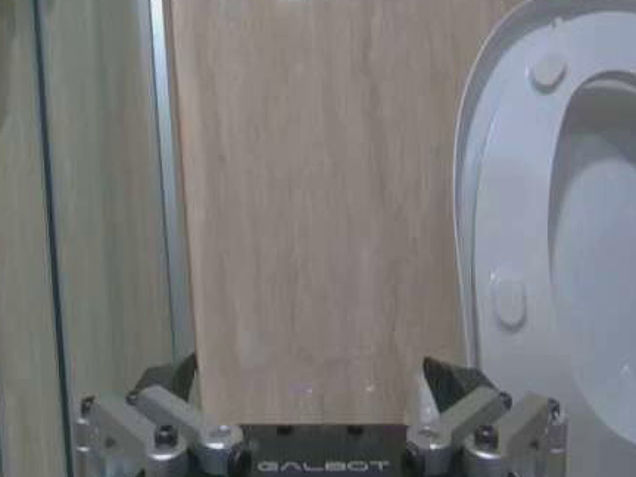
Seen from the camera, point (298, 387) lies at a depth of 84.6 cm.
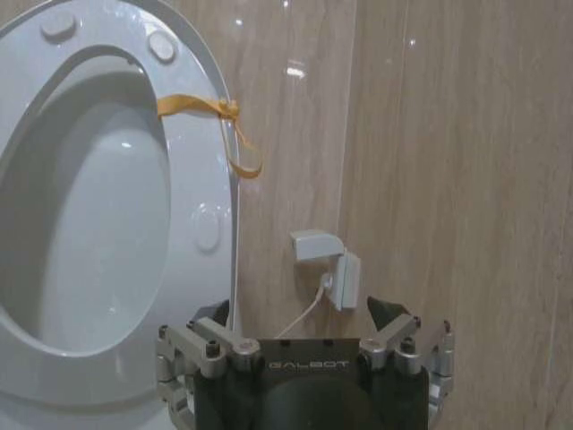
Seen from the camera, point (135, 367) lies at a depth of 36.7 cm.
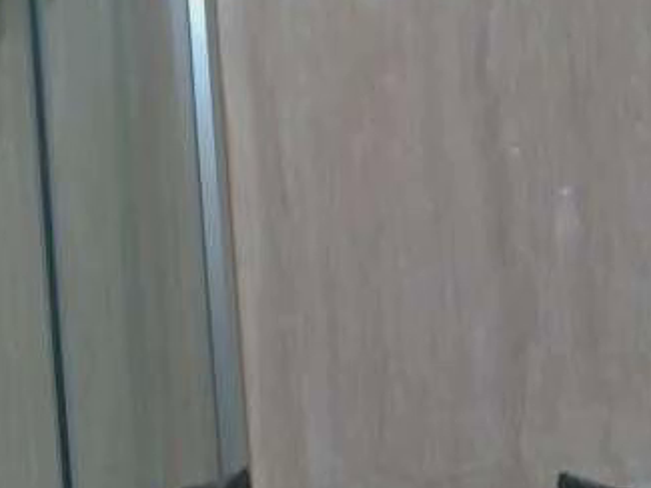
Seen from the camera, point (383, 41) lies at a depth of 88.9 cm.
